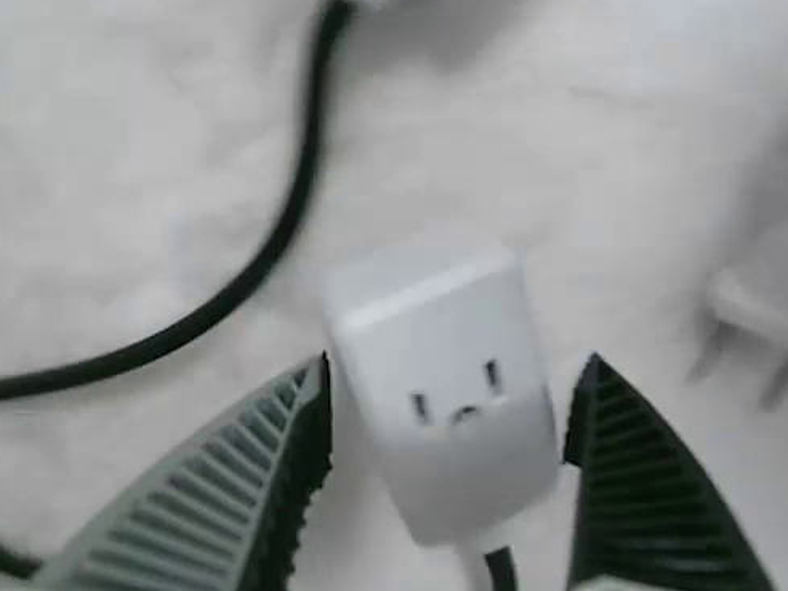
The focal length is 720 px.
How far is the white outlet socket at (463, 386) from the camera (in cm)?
10.8
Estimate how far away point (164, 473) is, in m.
0.096
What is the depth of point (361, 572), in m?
0.153
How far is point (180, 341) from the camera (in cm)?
13.8
